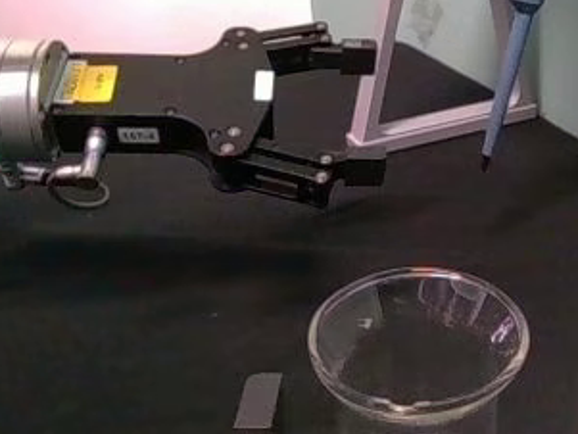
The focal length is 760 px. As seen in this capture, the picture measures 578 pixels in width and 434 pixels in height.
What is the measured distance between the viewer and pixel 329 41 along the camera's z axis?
1.235 ft

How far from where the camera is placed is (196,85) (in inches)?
13.80

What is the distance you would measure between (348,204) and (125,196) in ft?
0.516

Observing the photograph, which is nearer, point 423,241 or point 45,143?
point 45,143

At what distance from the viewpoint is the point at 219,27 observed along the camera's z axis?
1.063m

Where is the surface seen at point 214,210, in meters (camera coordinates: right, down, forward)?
(-0.048, -0.005, 0.517)

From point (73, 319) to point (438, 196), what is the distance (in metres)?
0.237

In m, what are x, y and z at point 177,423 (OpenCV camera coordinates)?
(-0.047, 0.090, 0.350)

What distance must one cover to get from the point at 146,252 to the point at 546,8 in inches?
13.99

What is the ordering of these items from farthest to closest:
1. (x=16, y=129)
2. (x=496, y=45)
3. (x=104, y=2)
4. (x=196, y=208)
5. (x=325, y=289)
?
(x=104, y=2)
(x=496, y=45)
(x=196, y=208)
(x=325, y=289)
(x=16, y=129)

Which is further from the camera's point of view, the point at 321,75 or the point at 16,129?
the point at 321,75

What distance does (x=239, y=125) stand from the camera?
33.5 cm

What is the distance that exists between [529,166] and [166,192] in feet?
0.853

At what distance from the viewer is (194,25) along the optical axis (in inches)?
41.51

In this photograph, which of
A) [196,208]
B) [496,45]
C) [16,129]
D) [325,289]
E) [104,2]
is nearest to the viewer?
[16,129]

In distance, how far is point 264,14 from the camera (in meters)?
1.067

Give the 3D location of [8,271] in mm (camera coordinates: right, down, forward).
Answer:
(-163, 31, 476)

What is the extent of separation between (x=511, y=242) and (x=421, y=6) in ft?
1.297

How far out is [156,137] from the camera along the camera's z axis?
34.8 cm

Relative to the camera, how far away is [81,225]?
51.7cm

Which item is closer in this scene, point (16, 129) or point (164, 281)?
point (16, 129)

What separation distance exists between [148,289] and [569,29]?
1.182 feet

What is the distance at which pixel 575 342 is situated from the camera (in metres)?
0.364
